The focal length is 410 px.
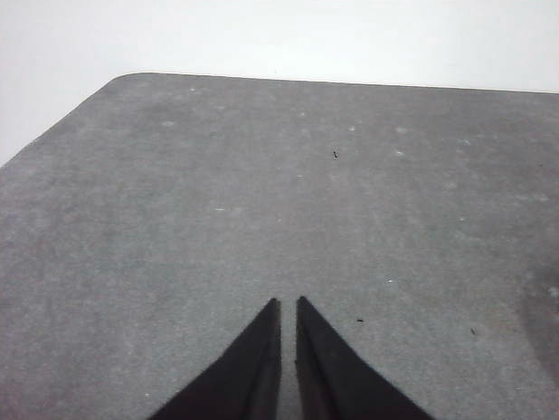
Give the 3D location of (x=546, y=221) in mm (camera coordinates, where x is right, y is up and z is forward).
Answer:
(246, -10, 374)

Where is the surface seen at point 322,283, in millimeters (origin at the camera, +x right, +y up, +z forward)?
(31, -54, 298)

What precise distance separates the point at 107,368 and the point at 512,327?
0.255m

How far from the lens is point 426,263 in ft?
1.051

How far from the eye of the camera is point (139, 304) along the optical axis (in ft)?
0.911

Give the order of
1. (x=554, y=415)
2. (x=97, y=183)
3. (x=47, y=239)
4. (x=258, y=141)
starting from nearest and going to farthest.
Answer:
(x=554, y=415) → (x=47, y=239) → (x=97, y=183) → (x=258, y=141)

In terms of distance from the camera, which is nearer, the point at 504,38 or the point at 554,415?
the point at 554,415

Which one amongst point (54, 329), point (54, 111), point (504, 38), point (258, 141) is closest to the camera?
point (54, 329)

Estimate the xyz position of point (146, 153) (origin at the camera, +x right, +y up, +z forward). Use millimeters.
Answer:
(-147, 63, 461)

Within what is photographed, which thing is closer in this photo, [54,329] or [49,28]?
[54,329]

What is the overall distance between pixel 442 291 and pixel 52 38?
693 mm

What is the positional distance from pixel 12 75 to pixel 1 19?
0.089 metres

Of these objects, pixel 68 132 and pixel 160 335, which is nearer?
pixel 160 335

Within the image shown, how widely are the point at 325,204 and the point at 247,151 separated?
0.133 m

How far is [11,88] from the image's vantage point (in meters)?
0.713

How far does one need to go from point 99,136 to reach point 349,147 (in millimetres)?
296

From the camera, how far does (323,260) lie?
0.320m

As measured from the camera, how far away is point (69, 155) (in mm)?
451

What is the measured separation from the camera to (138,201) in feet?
1.246

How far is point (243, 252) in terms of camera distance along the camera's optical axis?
12.76 inches

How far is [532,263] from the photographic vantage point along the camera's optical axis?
0.324m

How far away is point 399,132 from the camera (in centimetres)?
53.6

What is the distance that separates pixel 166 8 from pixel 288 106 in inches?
9.78
